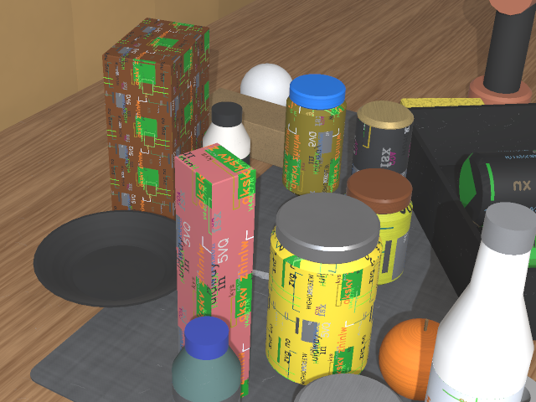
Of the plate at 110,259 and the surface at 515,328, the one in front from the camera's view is the surface at 515,328.
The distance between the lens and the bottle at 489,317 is 53.8 cm.
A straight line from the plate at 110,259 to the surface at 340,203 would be 25.9 cm long.
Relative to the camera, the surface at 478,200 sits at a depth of 88.7 cm.
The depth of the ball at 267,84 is 107.1 cm.
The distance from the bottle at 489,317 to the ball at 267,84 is 58.7 cm.
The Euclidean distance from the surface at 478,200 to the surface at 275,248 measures 29.5 cm.
